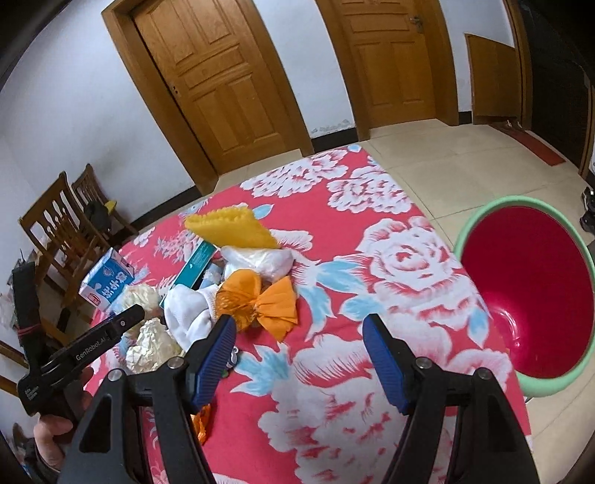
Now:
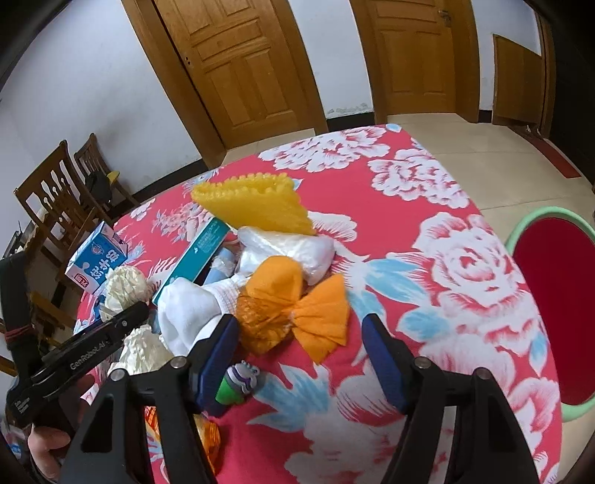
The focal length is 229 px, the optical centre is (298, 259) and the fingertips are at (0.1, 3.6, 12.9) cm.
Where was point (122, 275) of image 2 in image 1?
[133, 292]
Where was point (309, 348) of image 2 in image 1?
[272, 330]
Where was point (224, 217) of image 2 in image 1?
[210, 240]
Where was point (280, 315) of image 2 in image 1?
[247, 305]
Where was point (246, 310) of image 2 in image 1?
[223, 299]
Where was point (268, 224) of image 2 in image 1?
[242, 242]
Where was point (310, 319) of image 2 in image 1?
[268, 306]
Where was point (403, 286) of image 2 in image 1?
[345, 280]
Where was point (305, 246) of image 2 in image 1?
[267, 256]
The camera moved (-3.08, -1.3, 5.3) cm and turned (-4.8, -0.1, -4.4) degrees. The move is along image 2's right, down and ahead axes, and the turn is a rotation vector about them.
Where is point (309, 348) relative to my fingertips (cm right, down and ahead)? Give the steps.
In image 1: (272, 330)
Lens distortion: small
Without the rotation = (272, 330) rotated by (4.8, 0.1, 4.4) degrees = (268, 307)
Parallax in x = 268 - 309 = -41 px
Pixels from centre = 268 - 298 = -30 px
Depth = (focal length × move right - pixels from centre × move ahead) / parallax = (229 × (-3.08) - (-30) × 5.3) / (-41) = (-705.32 - (-159)) / (-41) = -546.32 / (-41) = 13.3 cm
Right of the camera ≈ 0.7 cm
Down from the camera ≈ 5.5 cm
From the fingertips = (right, down, depth) - fingertips = (0.7, 5.5, 13.3) - (0.1, 3.6, 12.9) = (0.6, 1.9, 0.4) cm
Between the fingers? no
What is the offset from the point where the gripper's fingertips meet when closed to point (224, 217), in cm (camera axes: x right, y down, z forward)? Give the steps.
In image 1: (210, 240)
Lens distortion: too large to triangulate
Estimated depth ≈ 16.8 cm
Right of the camera ≈ -5.7 cm
Down from the camera ≈ -3.2 cm
From the fingertips = (right, down, depth) - fingertips = (-5.7, -3.2, 16.8) - (0.1, 3.6, 12.9) = (-5.8, -6.8, 3.9) cm
Between the fingers? no
